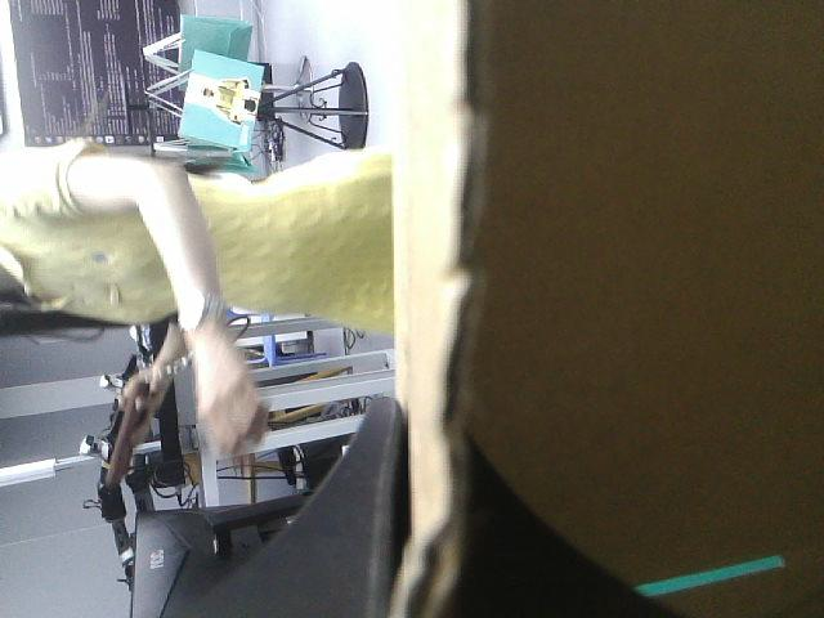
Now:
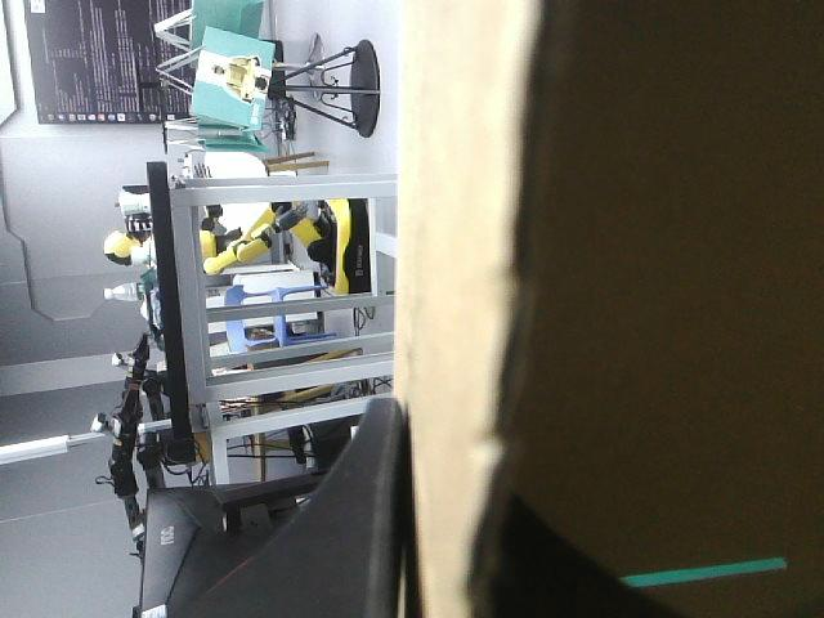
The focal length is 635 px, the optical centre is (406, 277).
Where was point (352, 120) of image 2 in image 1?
[340, 141]
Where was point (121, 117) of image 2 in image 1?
[110, 140]
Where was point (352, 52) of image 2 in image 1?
[340, 74]
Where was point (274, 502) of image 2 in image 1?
[265, 524]
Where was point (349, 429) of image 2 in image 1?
[340, 448]
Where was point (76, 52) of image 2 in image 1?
[64, 74]
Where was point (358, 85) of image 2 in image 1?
[347, 106]
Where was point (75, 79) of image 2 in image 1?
[63, 102]
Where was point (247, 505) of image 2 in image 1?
[237, 527]
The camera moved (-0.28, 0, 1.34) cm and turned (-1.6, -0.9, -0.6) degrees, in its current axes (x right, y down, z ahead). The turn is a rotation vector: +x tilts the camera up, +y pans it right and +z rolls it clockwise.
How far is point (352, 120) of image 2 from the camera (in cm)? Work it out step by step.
In image 1: (340, 141)
Lens distortion: small
Without the rotation = (340, 141) rotated by (1.6, 0.9, 0.6) degrees = (351, 122)
Parallax in y = 122 - 120 = 2 px, too small to triangulate
Depth by eye ≈ 373.8 cm
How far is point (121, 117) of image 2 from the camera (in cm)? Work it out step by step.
In image 1: (110, 140)
Lens distortion: small
Without the rotation = (110, 140) rotated by (1.6, 0.9, 0.6) degrees = (122, 119)
Parallax in y = 119 - 117 = 2 px, too small to triangulate
Depth by eye ≈ 501.2 cm
